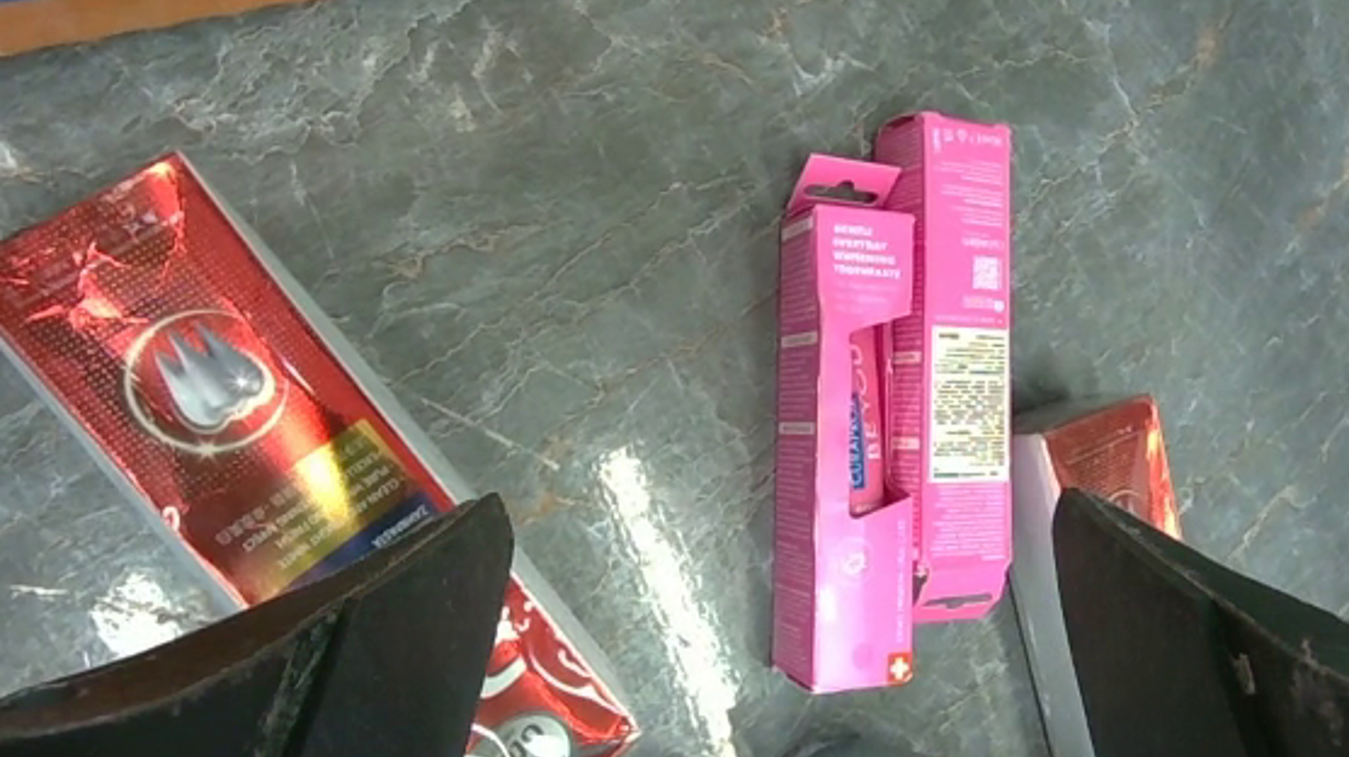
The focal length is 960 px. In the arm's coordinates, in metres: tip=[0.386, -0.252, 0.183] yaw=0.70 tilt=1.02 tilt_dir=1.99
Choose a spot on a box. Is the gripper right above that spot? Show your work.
Box: pixel (952, 340)
Spot straight below the gripper: (560, 497)
Gap right in the picture ≈ 0.127 m
Gap up in the picture ≈ 0.053 m
Picture right, in the arm's axes = (cos(yaw), sin(yaw)) = (cos(0.70), sin(0.70)) = (0.765, 0.644)
Picture up, in the arm's axes = (-sin(yaw), cos(yaw)) = (-0.644, 0.765)
Move = gap right * picture right + gap up * picture up = 0.127 * (0.765, 0.644) + 0.053 * (-0.644, 0.765) = (0.063, 0.122) m
New position = tip + move = (0.386, -0.252) + (0.063, 0.122) = (0.449, -0.130) m
Length of the move = sqrt(0.063^2 + 0.122^2) = 0.137 m
Lined up (within 0.02 m)? 0.137 >= 0.02, so no
